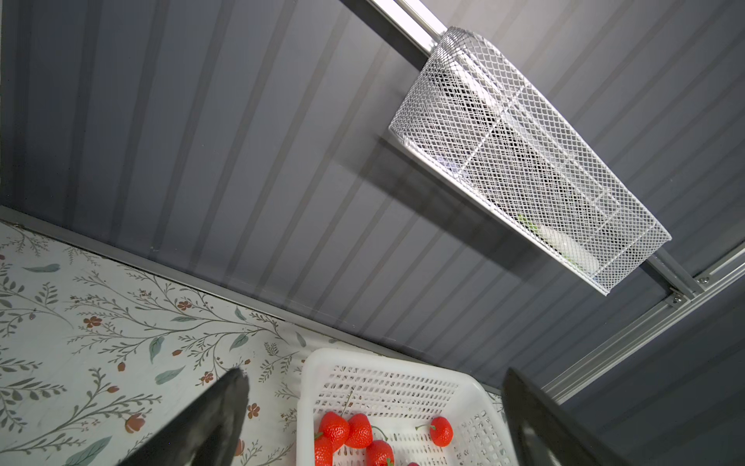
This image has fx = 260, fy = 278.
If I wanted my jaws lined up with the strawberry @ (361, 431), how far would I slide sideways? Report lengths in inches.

Left by 0.6 inches.

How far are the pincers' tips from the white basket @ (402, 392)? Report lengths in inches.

Roughly 14.3 inches.

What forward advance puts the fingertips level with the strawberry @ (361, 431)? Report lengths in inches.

Roughly 5.4 inches.

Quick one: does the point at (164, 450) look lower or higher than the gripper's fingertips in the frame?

Lower.

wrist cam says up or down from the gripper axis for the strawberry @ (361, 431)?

Down.

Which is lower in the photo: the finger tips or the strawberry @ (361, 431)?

The strawberry @ (361, 431).

